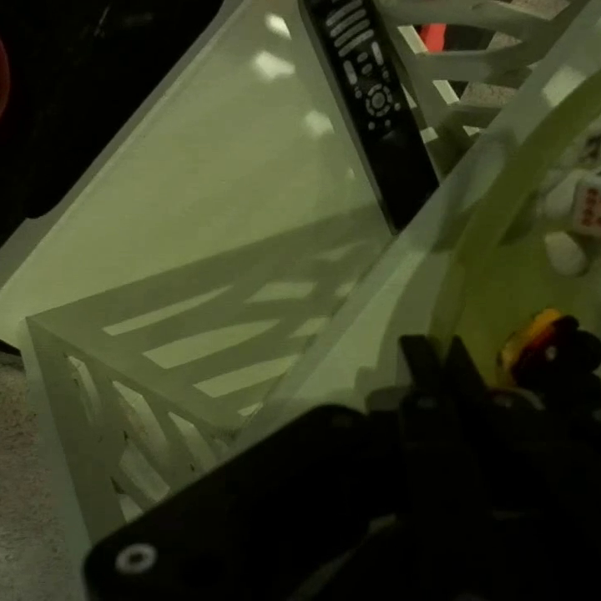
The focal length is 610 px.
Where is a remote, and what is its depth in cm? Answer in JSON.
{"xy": [365, 38], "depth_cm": 48.8}
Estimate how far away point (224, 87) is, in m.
0.487
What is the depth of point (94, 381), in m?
0.463
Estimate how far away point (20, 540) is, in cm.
110.0
